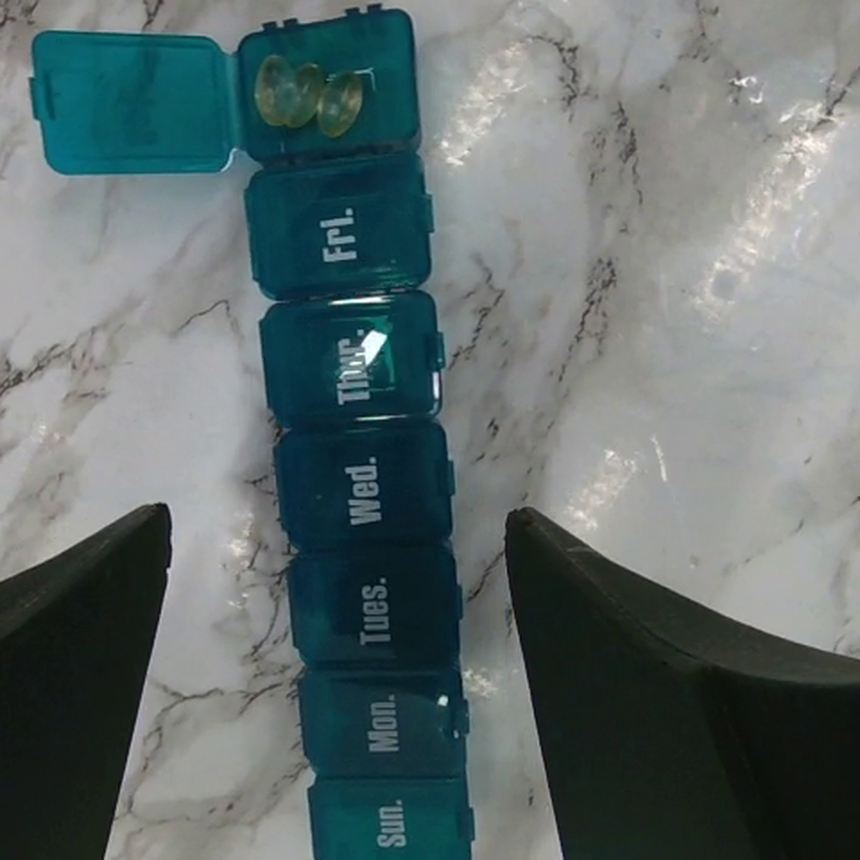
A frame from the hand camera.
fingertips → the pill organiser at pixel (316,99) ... 0.09 meters
